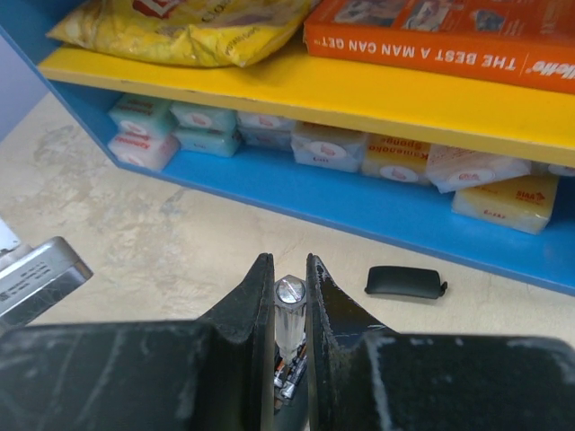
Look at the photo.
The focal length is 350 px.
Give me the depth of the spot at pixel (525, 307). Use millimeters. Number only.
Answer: 266
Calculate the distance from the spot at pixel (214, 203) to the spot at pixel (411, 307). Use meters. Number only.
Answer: 0.223
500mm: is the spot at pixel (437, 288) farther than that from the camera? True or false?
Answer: False
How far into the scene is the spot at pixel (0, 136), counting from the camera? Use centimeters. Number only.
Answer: 53.1
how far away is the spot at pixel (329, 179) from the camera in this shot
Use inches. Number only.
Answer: 14.0
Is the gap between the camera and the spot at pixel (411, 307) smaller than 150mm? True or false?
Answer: False
